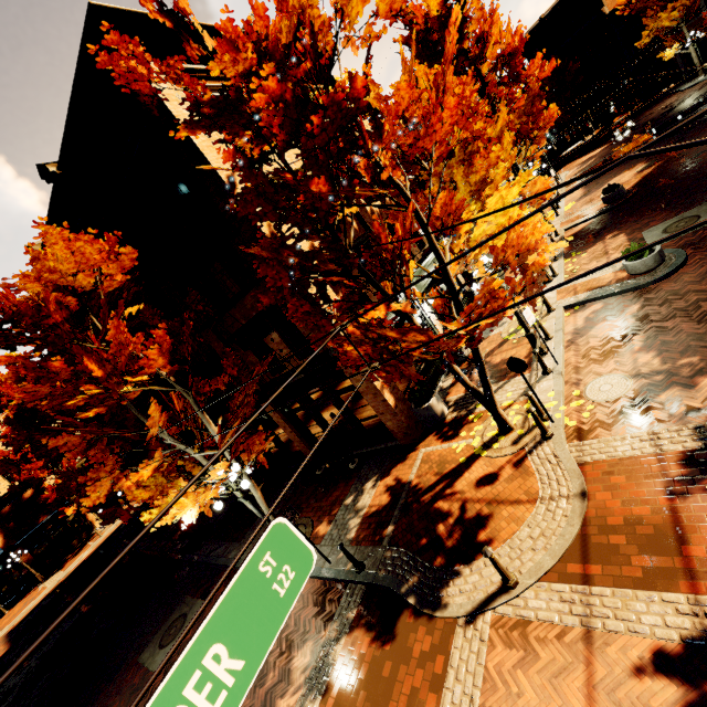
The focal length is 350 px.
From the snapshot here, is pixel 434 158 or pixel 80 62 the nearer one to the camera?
pixel 434 158

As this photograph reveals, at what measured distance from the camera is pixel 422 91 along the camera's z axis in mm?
11359

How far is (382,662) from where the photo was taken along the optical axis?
6512 millimetres

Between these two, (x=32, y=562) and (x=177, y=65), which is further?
(x=32, y=562)

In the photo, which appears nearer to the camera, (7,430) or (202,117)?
(202,117)

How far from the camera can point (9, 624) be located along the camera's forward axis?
25.8 metres

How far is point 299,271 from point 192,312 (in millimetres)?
5156

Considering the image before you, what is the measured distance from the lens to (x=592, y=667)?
4703 mm

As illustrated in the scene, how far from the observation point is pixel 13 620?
26031 mm

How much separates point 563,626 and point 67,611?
6413 mm

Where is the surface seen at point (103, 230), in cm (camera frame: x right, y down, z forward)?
(-951, -468, 1344)

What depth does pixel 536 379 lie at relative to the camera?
937 cm

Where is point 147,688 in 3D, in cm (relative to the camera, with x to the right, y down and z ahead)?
(-102, 166, 175)

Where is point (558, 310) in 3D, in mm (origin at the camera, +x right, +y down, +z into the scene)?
(7432, -1542, 12820)

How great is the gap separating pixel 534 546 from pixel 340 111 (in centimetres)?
791

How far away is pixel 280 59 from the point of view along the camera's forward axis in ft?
19.5

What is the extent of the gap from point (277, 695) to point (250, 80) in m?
11.7

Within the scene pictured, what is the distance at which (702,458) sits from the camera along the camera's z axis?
5.94 meters

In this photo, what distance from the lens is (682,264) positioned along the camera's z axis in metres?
10.6

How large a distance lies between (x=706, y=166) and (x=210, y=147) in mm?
20296

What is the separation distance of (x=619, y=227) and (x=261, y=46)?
1689 cm

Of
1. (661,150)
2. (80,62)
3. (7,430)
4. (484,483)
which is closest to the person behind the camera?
(661,150)

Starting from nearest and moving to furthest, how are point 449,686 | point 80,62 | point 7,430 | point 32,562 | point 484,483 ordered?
point 449,686 < point 484,483 < point 80,62 < point 7,430 < point 32,562
